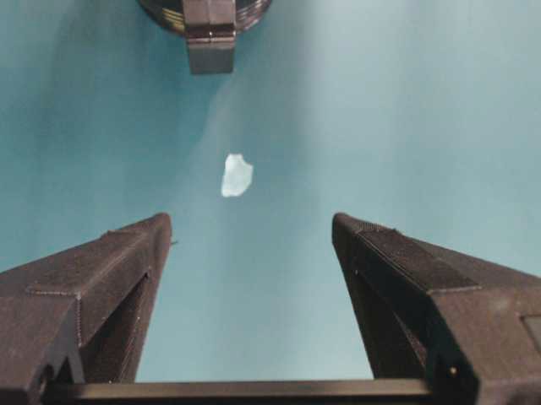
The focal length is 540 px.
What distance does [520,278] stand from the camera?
10.3cm

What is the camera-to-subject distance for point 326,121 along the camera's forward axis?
0.240 meters

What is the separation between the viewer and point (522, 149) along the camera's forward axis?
24.6 cm

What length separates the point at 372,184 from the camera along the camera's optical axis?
23.9cm

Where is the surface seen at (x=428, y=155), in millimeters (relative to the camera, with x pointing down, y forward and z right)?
(-20, 242, 76)

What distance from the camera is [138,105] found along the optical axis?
235mm

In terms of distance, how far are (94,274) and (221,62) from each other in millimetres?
112

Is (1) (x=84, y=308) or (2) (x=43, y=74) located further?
(2) (x=43, y=74)

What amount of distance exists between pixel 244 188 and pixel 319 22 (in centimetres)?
8.3

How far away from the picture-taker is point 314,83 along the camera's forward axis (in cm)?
24.1

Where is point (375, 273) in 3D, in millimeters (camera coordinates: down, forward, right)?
(18, 130, 28)

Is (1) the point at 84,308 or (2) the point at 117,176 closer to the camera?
(1) the point at 84,308

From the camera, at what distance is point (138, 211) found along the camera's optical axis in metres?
0.231

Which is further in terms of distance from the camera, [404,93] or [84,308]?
[404,93]

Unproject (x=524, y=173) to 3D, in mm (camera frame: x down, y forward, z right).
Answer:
(-12, 245, 121)

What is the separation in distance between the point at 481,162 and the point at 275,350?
125mm

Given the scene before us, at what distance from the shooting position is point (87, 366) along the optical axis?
12.0 cm

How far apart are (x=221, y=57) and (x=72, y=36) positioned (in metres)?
0.085

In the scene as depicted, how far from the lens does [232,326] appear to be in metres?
0.230

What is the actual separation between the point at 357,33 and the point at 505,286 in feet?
0.568
